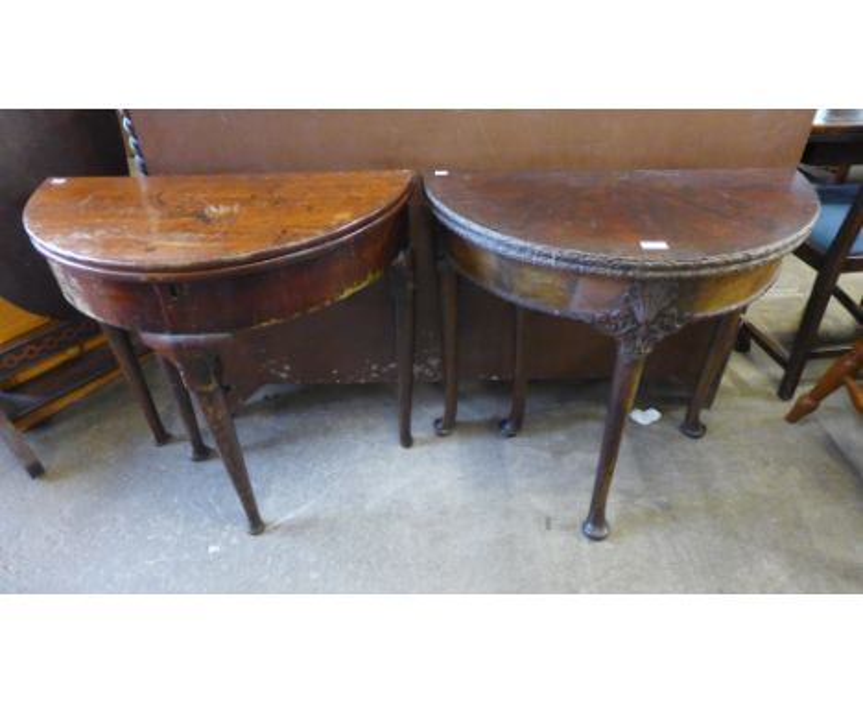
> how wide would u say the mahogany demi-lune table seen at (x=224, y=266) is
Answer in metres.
About 0.75 meters.
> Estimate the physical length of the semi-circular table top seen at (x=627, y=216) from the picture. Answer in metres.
About 0.78 meters.
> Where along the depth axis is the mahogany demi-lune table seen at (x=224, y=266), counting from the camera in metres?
About 1.37 meters.
